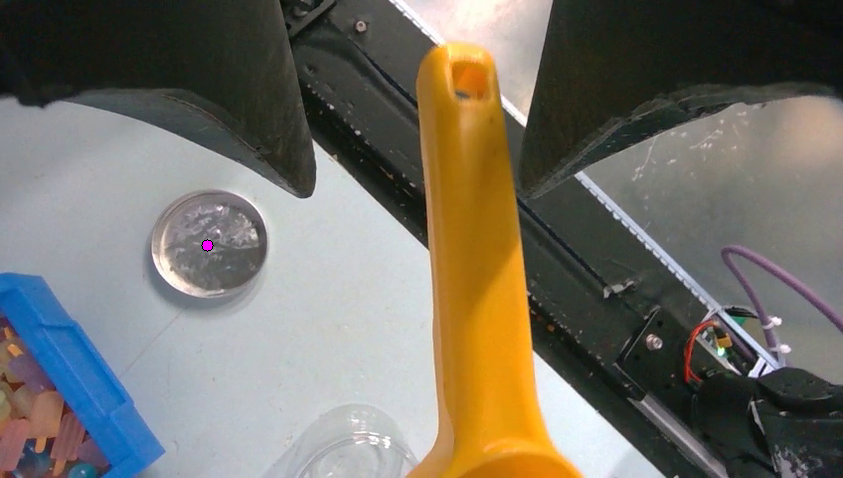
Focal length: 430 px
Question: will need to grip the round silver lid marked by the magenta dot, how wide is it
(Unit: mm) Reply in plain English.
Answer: Looks like 87 mm.

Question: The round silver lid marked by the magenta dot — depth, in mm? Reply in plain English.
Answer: Close to 342 mm.

